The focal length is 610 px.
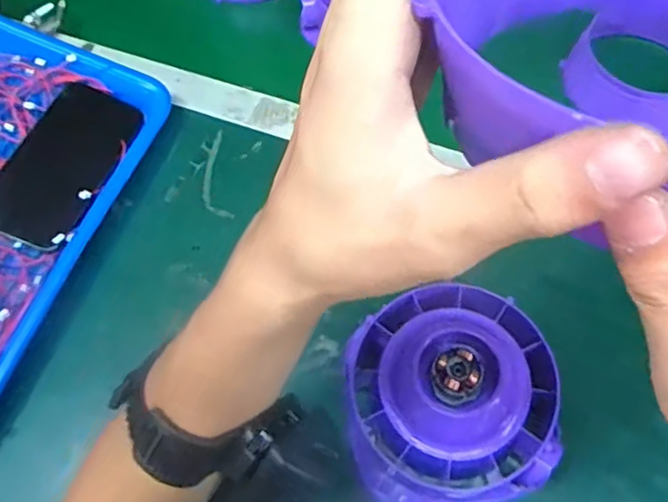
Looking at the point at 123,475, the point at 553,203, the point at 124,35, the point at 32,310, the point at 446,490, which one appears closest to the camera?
the point at 553,203

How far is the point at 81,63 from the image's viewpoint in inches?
21.00

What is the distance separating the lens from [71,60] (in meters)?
0.532

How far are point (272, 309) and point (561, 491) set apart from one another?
0.298 m

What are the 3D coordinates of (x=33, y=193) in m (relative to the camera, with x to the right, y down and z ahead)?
(-0.232, -0.045, 0.491)

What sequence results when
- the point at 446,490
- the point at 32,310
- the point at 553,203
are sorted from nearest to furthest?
1. the point at 553,203
2. the point at 446,490
3. the point at 32,310

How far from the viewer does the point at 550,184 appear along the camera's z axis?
0.122 metres

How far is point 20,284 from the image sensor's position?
0.478 meters

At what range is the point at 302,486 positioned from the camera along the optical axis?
0.411 metres

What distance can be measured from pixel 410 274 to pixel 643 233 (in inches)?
2.24

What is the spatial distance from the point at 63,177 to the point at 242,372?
1.102ft

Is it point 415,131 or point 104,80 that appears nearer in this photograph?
point 415,131

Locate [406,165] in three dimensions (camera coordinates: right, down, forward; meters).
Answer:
(0.019, -0.022, 0.157)

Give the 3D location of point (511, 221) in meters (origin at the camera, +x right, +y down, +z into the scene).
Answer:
(0.039, -0.006, 0.131)

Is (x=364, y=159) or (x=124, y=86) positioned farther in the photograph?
(x=124, y=86)

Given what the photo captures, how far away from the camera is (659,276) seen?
0.441 feet

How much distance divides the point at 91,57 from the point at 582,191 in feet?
1.679

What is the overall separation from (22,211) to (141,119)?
0.117 meters

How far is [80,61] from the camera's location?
0.533 m

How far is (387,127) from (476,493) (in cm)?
31.5

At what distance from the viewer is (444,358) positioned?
36.6cm

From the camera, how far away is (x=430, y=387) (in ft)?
1.229

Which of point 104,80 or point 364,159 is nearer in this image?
point 364,159
